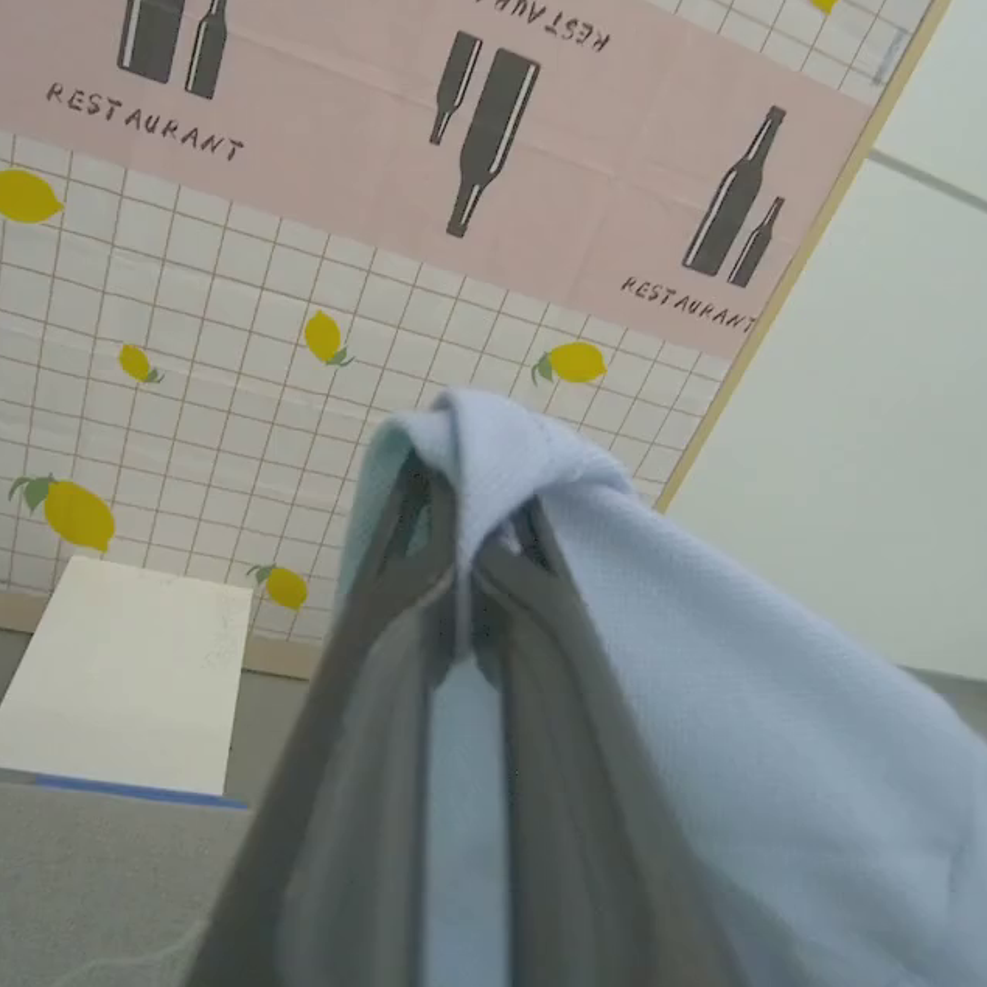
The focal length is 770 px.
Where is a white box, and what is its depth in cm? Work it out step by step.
Pixel: (123, 673)
Opposite edges: (23, 658), (239, 694)
Size in the image = sqrt((239 - 23)^2 + (694 - 658)^2) = 219 px
Actual size ≈ 20.7 cm
Distance = focal length * actual size / size in the image = 770 * 20.7 / 219 = 72.8 cm
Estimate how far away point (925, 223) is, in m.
0.99
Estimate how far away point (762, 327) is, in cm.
82.4
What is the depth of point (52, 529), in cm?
84.0
